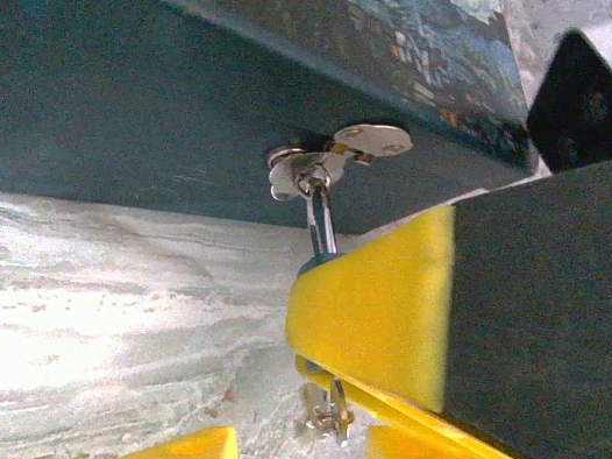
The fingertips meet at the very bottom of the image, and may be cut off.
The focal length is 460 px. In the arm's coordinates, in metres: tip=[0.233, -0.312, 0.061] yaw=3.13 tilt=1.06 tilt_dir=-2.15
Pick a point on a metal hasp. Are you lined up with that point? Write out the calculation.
Metal hasp: pixel (324, 157)
Where the gripper would land if lowered straight down: (300, 452)
Offset right in the picture ~ -0.005 m, after correcting for the viewing angle (in raw pixels, the point is right of the landing spot)
Offset up in the picture ~ 0.063 m
Picture right, in the arm's axes = (cos(yaw), sin(yaw)) = (cos(3.13), sin(3.13)) = (-1.000, 0.012)
Picture up, in the arm's axes = (-sin(yaw), cos(yaw)) = (-0.012, -1.000)
Move = offset right * picture right + offset up * picture up = -0.005 * (-1.000, 0.012) + 0.063 * (-0.012, -1.000) = (0.004, -0.063) m
Goal = tip + move = (0.233, -0.312) + (0.004, -0.063) = (0.237, -0.375) m
Distance to move = sqrt(0.004**2 + (-0.063)**2) = 0.063 m
Lined up (within 0.02 m)? 0.063 >= 0.02, so no
